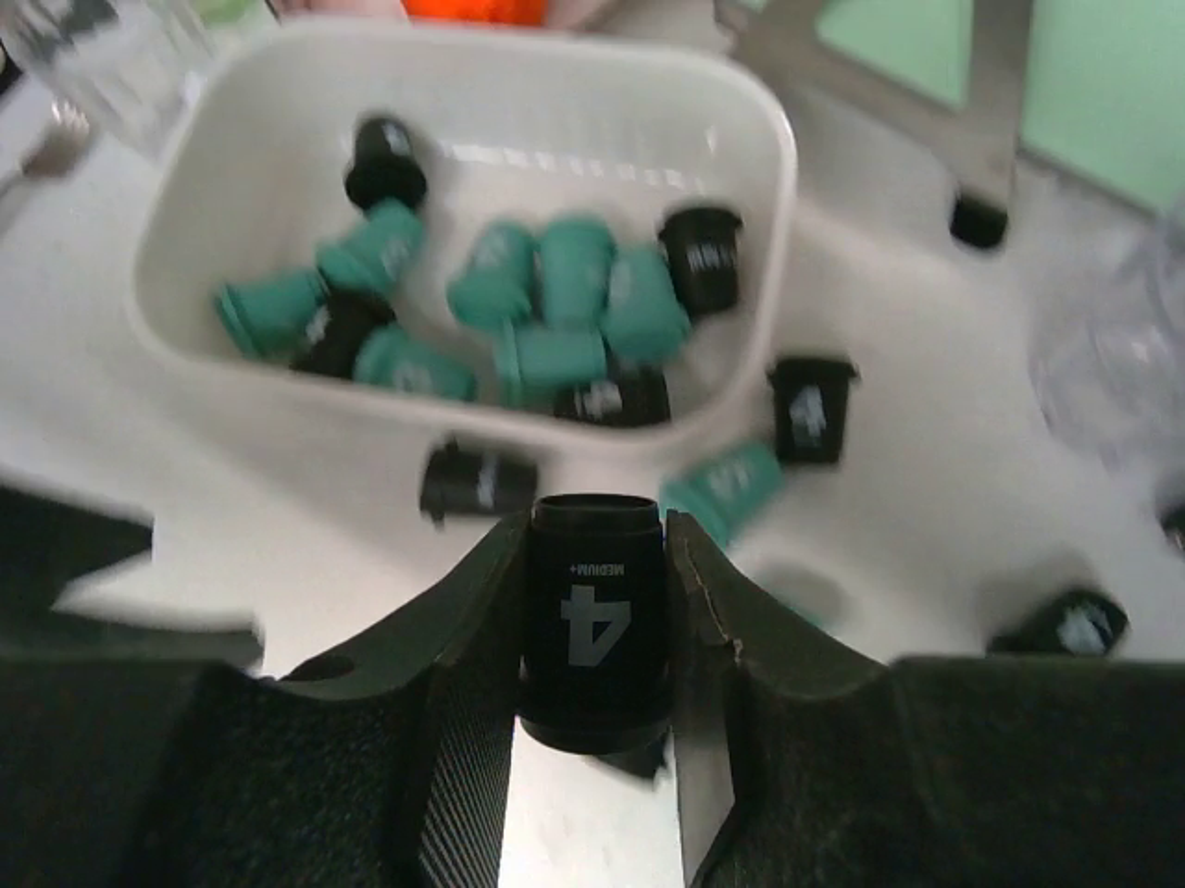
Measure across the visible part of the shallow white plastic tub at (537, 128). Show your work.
Physical span ≈ 24.3 cm
Edges: (158, 197), (783, 269)
Span in the image = sqrt((783 - 158)^2 + (269 - 197)^2) = 629 px
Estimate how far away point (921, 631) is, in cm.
27.7
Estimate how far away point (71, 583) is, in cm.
20.4
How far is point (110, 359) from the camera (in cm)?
34.1
